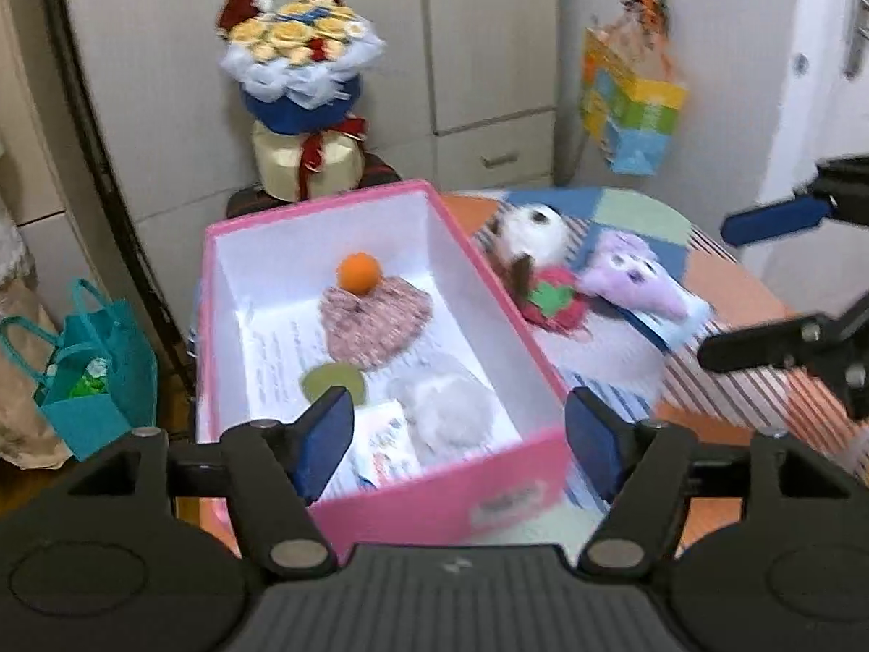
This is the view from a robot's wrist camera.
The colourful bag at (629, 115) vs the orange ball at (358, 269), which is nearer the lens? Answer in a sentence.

That's the orange ball.

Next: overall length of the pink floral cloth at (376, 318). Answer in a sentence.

That's around 0.095 m.

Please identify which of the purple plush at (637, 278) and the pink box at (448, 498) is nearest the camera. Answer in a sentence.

The pink box sits closer.

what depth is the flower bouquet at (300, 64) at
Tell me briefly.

About 0.733 m.

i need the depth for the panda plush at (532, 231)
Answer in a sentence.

The depth is 0.501 m.

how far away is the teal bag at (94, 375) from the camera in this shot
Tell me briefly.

Looks like 0.882 m.

